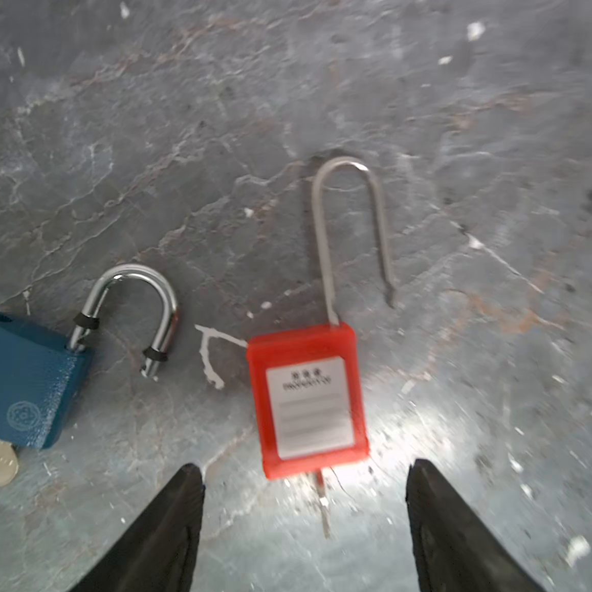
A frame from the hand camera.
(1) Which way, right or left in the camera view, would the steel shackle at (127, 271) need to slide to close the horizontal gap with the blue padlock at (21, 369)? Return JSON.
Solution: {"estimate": "left"}
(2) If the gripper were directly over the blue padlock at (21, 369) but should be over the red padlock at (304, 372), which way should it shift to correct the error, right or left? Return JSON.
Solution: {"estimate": "right"}
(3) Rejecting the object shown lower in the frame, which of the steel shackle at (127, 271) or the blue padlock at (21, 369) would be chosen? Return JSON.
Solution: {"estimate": "the steel shackle"}
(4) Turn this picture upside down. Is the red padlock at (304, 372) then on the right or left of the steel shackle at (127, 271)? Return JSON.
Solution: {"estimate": "left"}
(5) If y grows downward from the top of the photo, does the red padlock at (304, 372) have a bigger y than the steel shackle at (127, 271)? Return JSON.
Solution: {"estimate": "yes"}
